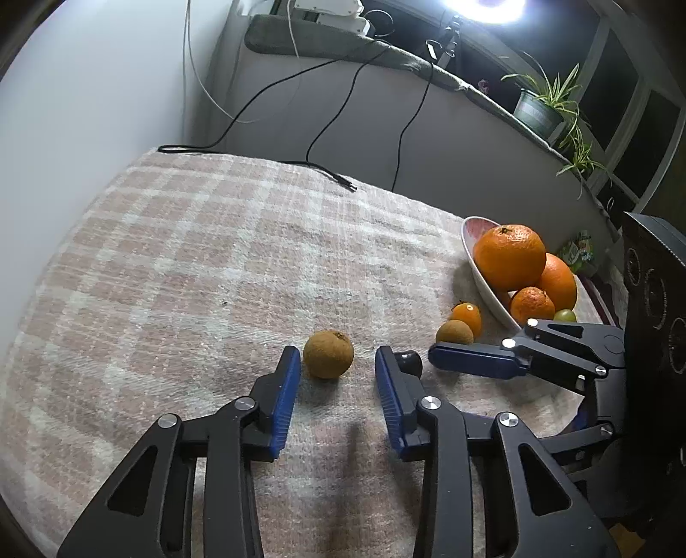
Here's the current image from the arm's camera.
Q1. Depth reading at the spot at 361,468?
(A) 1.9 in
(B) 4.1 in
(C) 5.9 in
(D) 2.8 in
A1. (B) 4.1 in

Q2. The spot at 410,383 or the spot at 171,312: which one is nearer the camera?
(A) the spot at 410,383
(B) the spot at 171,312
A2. (A) the spot at 410,383

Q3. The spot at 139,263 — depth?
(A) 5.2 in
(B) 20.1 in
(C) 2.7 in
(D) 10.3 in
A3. (A) 5.2 in

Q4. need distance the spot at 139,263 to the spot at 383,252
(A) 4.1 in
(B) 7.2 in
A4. (B) 7.2 in

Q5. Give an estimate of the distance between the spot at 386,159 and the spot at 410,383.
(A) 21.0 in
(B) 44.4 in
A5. (A) 21.0 in

